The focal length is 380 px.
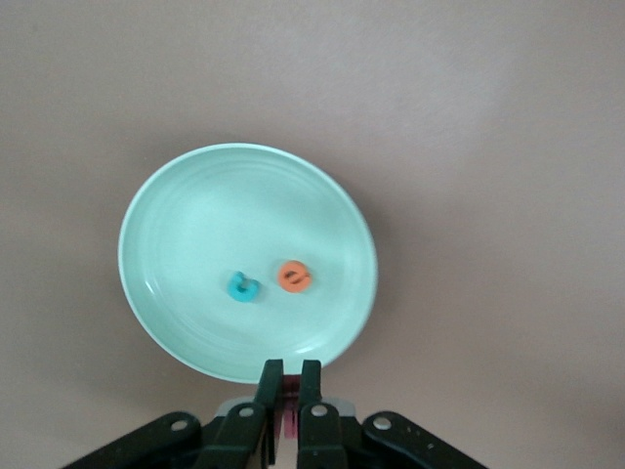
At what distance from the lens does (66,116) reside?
28.3 centimetres

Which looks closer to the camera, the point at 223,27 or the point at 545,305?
the point at 223,27

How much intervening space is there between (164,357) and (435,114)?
1.015ft

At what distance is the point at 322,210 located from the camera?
0.291 metres

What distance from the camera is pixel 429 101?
27.0 centimetres

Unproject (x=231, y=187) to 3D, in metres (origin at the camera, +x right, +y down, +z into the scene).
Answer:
(-0.064, -0.039, 0.289)

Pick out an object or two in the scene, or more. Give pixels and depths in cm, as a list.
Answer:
- green plate (176,206): 29.3 cm

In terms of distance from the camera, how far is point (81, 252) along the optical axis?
318 millimetres

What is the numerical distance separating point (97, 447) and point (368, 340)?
11.90 inches

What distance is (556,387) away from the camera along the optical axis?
0.338 metres

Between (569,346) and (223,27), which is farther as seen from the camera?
(569,346)

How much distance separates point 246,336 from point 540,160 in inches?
10.73

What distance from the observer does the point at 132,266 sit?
296mm

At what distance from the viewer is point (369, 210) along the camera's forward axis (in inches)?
11.67

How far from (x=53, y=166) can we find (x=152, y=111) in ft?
0.312

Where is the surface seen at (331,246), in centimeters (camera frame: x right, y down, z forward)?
(1.3, 0.6, 30.0)

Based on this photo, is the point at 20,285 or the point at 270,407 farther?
the point at 20,285

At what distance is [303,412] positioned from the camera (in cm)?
11.7
